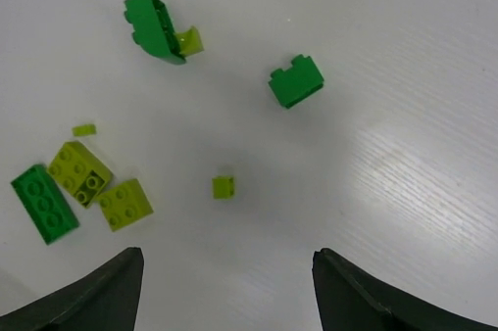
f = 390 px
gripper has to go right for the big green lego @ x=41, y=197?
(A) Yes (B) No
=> B
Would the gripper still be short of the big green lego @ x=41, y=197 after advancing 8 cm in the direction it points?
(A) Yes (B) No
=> A
